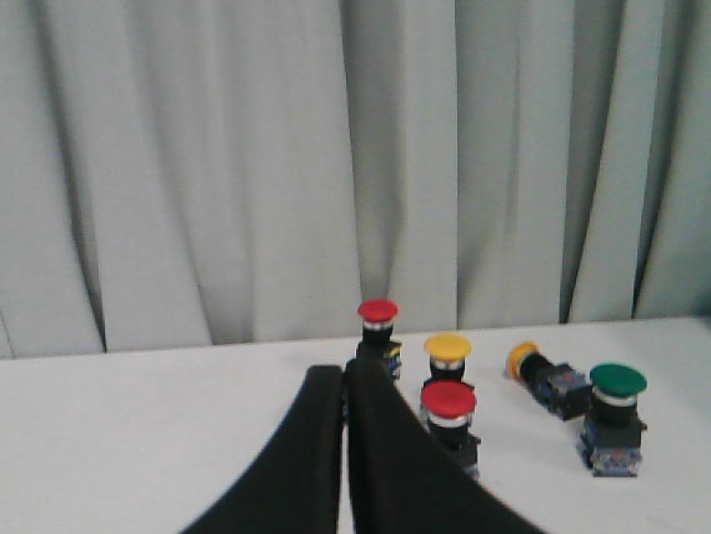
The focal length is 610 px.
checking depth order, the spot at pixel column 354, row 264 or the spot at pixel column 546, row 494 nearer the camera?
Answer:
The spot at pixel column 546, row 494
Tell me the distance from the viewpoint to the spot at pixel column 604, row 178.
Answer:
626 mm
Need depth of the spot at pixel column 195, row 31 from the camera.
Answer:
574 mm
